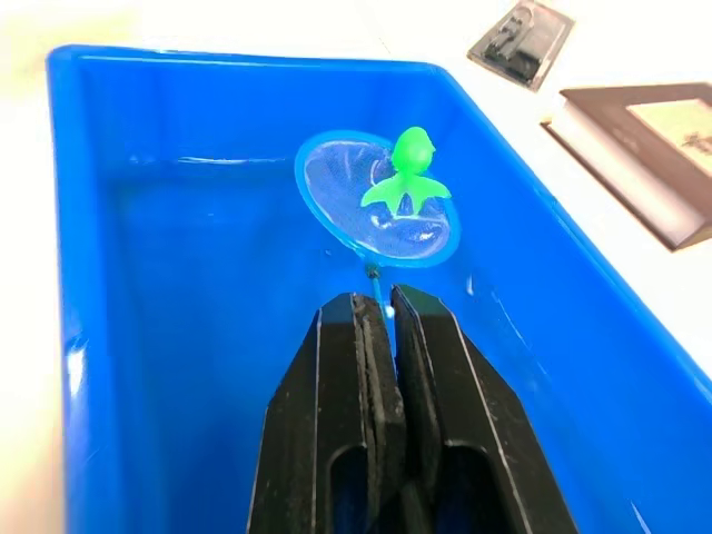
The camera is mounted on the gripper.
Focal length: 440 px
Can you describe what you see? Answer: My black gripper is reaching into a bright blue bin, holding the thin handle of a small blue net with a green toy on it, and a brown book-like object and a small dark item lie on the white surface outside the bin.
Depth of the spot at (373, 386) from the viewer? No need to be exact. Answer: 6 cm, roughly.
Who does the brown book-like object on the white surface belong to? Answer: I can't tell who owns it from this picture.
